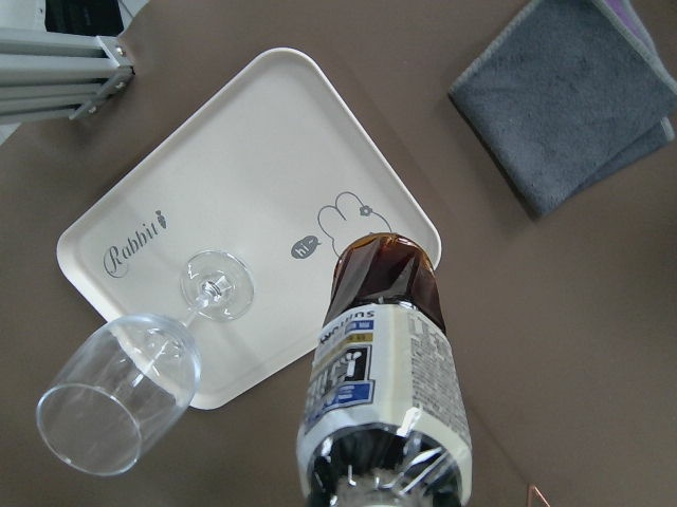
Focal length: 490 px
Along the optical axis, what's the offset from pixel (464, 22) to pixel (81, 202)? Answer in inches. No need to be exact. Approximately 4 in
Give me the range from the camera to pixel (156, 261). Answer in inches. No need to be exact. Approximately 18 in
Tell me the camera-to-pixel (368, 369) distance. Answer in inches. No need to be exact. Approximately 4 in
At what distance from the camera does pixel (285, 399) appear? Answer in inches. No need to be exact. Approximately 19 in
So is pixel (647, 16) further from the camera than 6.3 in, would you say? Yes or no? Yes
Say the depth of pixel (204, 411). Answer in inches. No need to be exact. Approximately 20 in
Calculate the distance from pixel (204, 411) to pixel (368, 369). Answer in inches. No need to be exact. Approximately 18 in
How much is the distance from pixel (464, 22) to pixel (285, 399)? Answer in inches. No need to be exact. Approximately 15 in
